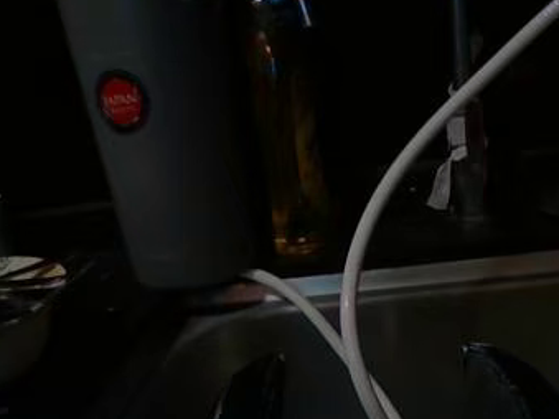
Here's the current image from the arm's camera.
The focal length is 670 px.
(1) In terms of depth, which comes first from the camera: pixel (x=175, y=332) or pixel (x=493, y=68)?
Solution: Pixel (x=493, y=68)
